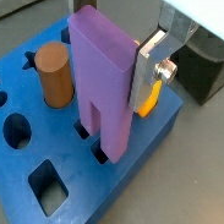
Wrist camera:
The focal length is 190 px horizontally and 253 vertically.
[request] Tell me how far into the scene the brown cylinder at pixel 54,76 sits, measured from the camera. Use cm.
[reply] 21.5 cm.
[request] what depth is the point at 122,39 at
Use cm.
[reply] 12.8 cm.
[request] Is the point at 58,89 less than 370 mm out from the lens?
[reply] Yes.
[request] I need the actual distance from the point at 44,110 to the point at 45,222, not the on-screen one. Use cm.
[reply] 10.6 cm.
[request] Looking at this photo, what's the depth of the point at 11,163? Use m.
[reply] 0.212 m.
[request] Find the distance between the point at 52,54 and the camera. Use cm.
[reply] 22.3 cm.
